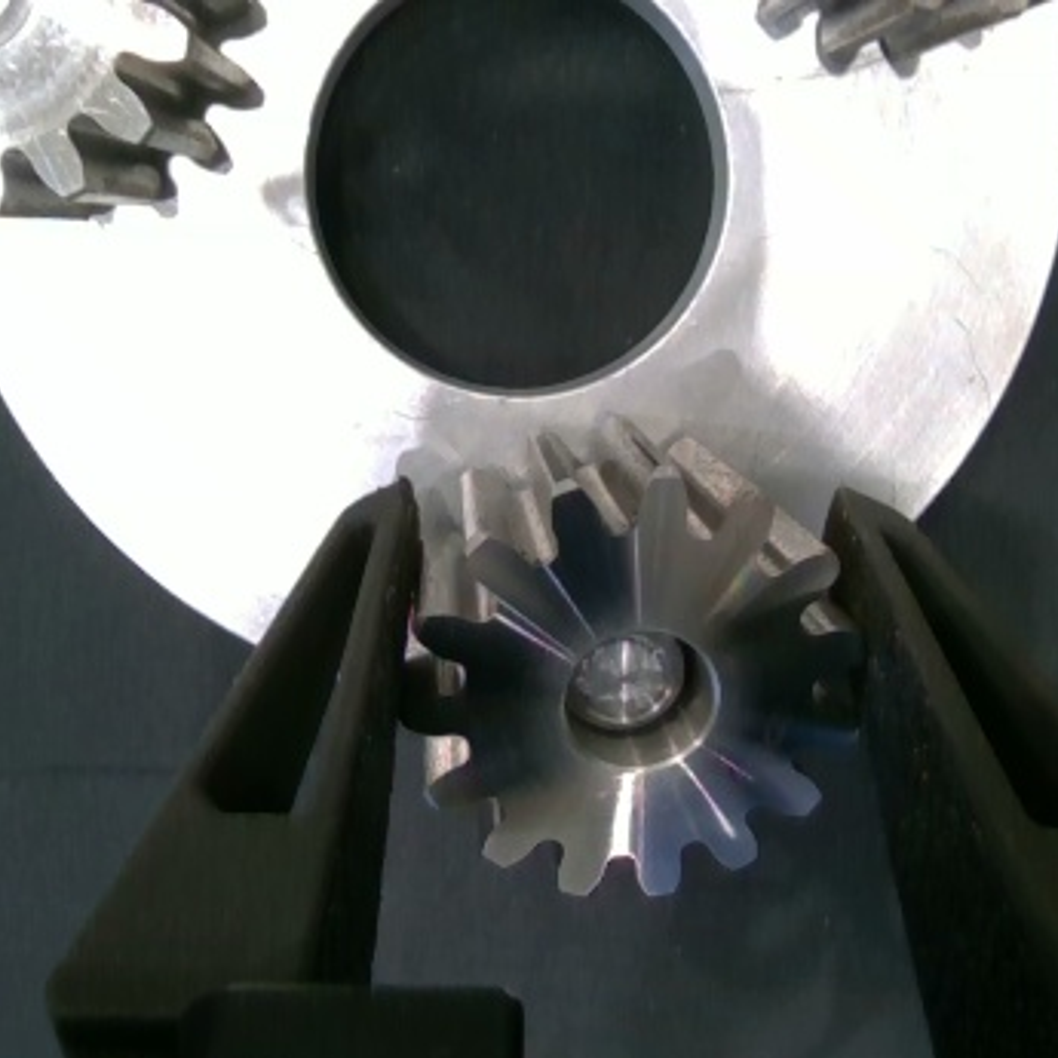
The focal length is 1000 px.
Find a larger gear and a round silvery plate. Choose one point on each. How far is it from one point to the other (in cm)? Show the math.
Larger gear: pixel (636, 627), depth ≈ 10.6 cm
Round silvery plate: pixel (219, 403), depth ≈ 13.0 cm
Offset in the image plane ≈ 5.9 cm
Depth offset = 13.0 - 10.6 = 2.4 cm
Straight-line distance = sqrt(offset in the image plane^2 + depth offset^2) = sqrt(5.9^2 + 2.4^2) = 6.4 cm
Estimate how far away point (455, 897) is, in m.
0.163
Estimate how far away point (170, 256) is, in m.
0.124
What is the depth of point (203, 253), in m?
0.124
